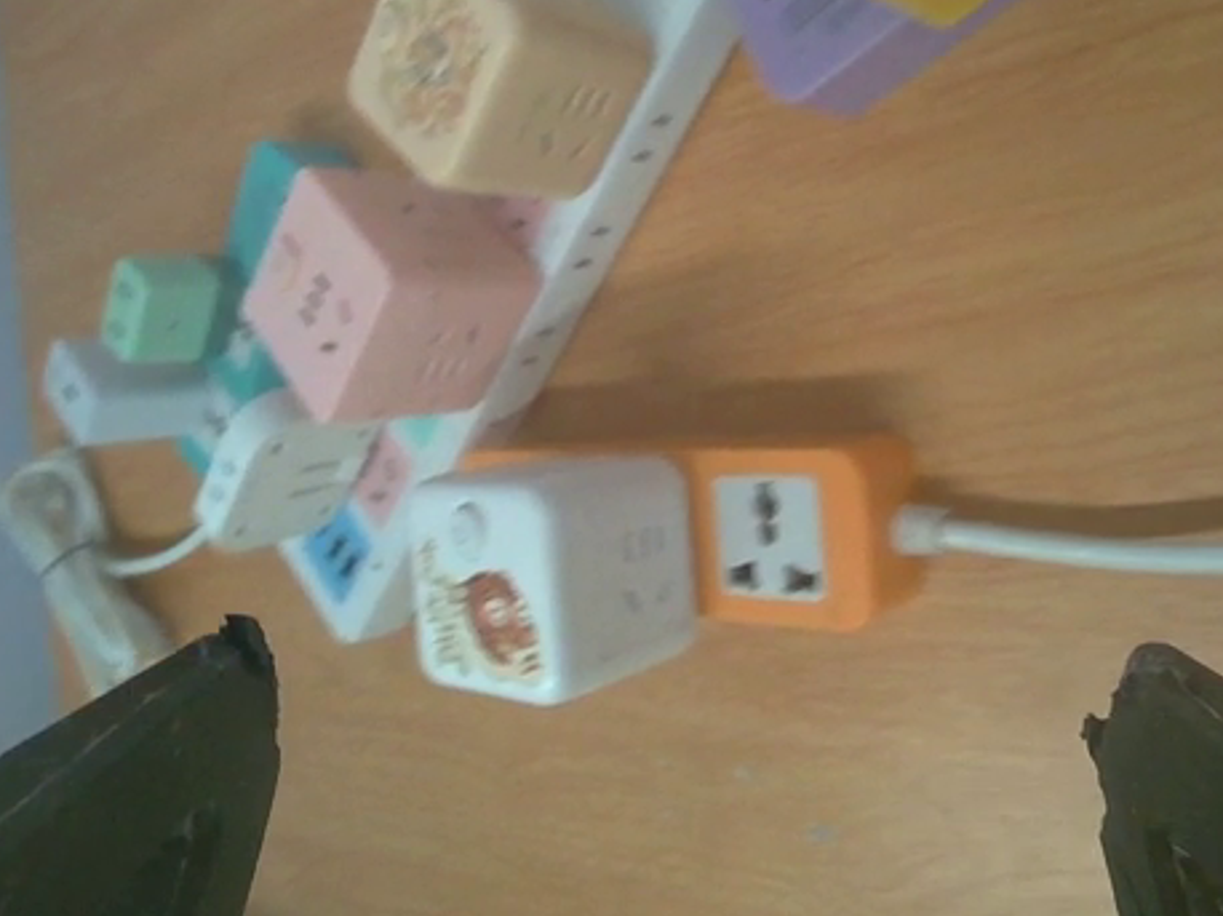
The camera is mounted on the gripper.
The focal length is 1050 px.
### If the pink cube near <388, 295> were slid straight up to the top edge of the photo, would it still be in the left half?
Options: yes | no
yes

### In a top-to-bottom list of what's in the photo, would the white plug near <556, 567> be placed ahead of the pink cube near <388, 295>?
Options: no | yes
no

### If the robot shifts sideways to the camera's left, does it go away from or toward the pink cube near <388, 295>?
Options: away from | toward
toward

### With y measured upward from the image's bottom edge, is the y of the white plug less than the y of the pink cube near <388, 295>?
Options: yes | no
yes

